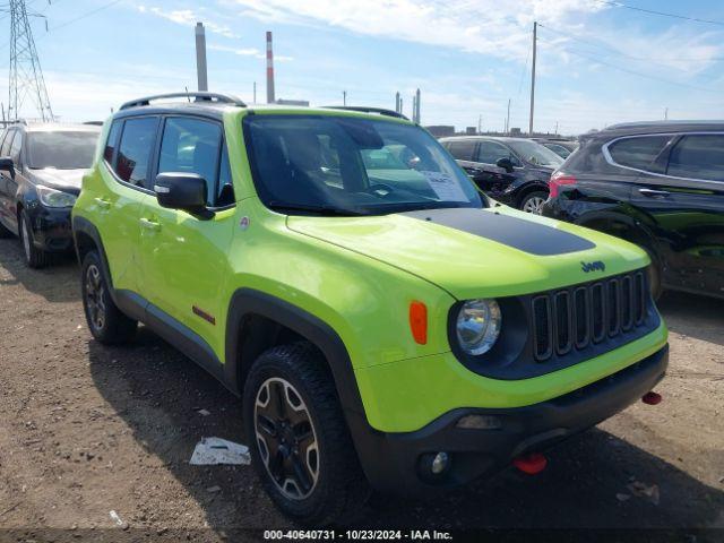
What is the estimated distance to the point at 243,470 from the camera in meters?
3.13

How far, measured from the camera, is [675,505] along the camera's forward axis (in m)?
2.86

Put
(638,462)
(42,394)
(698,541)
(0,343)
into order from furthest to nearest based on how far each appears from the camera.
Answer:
(0,343) → (42,394) → (638,462) → (698,541)

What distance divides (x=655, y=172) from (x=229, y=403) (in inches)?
174

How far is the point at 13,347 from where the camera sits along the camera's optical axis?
4.90m

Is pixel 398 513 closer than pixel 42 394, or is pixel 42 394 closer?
pixel 398 513

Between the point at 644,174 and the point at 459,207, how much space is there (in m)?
3.26

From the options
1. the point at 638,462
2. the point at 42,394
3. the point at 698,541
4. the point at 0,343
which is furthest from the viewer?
the point at 0,343

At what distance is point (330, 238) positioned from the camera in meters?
2.51

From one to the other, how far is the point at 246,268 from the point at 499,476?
166cm

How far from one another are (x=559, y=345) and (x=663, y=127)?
430 centimetres

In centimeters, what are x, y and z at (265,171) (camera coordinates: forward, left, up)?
(300, 48, 50)

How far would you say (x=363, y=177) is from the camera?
3318mm

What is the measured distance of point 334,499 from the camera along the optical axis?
2395 mm

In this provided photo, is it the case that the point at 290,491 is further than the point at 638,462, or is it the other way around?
the point at 638,462

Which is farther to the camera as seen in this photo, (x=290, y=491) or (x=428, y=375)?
(x=290, y=491)

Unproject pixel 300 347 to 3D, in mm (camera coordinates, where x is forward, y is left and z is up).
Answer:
(2562, 262, -324)

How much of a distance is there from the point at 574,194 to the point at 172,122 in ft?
13.7

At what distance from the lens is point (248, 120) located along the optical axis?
318 cm

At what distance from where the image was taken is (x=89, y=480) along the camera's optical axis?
305 centimetres

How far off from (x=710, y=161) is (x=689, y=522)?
376 centimetres

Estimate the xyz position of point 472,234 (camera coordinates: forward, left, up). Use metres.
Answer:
(2.64, -0.48, 0.16)

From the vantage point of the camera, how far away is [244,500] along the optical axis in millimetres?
2887
